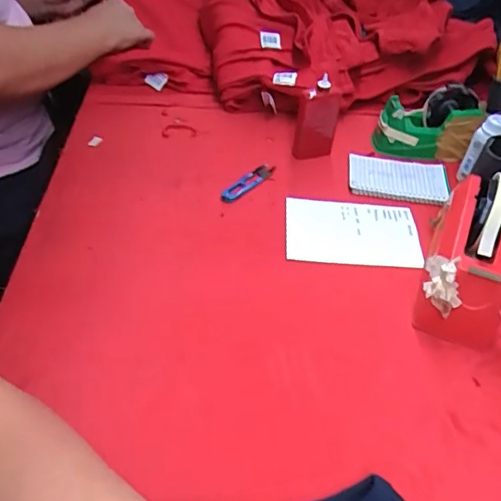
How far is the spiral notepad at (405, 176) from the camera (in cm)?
69.6
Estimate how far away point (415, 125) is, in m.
0.693
